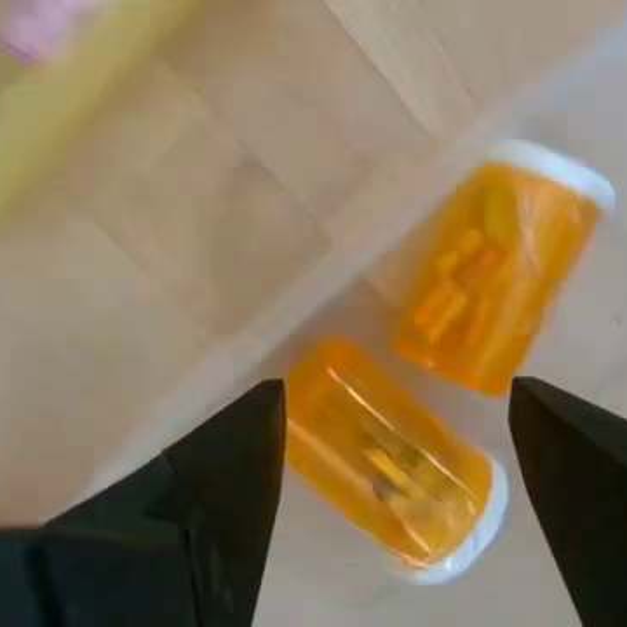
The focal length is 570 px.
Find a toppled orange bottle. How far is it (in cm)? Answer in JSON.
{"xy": [525, 209], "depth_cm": 16.4}
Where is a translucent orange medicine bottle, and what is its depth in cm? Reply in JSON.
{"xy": [417, 486], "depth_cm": 17.1}
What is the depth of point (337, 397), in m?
0.166
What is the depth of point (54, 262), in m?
0.160
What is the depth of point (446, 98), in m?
0.179
